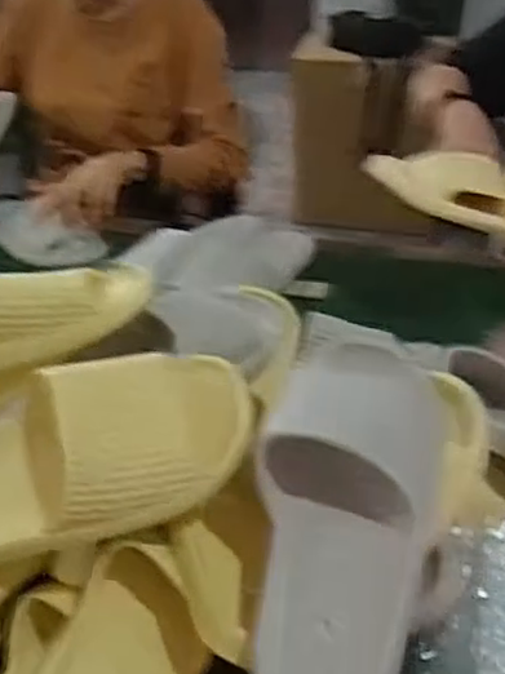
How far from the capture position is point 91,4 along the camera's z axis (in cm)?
121.6

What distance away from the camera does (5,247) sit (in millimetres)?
1162

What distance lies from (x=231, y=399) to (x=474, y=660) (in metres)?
0.224

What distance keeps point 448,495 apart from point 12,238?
2.531 ft

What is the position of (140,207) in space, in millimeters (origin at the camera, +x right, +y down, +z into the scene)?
(-175, -201, 1312)

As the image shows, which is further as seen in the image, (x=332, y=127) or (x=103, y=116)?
(x=332, y=127)

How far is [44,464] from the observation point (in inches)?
20.79

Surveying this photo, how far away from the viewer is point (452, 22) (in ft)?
7.533

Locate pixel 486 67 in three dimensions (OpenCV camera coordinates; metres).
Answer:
(0.320, -0.372, 1.208)

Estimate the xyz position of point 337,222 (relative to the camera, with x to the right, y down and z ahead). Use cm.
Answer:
(23.4, -31.8, 240.0)

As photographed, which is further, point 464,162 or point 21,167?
point 21,167

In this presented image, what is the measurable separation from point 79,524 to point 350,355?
0.703 ft

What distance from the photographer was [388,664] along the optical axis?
19.23 inches

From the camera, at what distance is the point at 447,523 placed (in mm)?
589

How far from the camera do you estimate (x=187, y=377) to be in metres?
0.558

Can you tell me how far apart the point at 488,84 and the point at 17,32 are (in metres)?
0.713

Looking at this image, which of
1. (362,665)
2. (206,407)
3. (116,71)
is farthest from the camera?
(116,71)

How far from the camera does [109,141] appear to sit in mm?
1285

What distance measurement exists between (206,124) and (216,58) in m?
0.095

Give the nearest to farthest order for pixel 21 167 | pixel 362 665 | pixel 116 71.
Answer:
1. pixel 362 665
2. pixel 116 71
3. pixel 21 167

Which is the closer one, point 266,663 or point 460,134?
point 266,663

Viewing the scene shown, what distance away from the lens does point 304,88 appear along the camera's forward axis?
236.0 cm

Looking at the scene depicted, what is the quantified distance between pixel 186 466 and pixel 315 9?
204.9 cm
